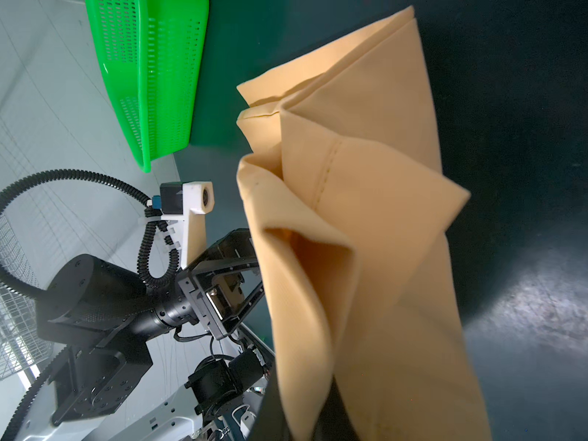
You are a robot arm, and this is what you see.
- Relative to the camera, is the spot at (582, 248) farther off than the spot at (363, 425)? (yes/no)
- Yes
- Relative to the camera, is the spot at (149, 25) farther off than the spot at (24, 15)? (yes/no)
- No
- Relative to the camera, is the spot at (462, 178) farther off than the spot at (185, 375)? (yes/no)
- No
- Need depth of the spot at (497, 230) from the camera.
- 15.6 centimeters
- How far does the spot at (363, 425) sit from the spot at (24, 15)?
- 80.0 centimeters
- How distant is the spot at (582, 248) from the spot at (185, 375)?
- 89.5 centimeters
